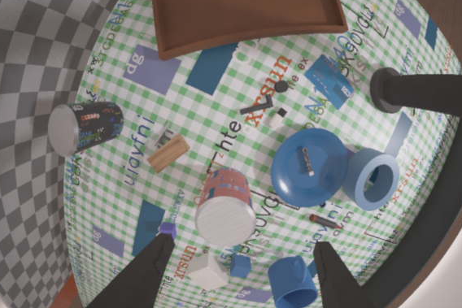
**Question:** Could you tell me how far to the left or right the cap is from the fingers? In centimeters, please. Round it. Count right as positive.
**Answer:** 4

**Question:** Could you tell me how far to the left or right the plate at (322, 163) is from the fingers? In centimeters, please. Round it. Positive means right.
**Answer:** 12

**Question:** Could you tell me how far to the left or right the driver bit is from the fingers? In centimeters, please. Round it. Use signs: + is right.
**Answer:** -15

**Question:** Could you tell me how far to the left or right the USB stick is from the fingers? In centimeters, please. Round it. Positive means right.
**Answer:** 3

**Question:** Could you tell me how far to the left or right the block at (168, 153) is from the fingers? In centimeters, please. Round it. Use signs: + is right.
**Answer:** -13

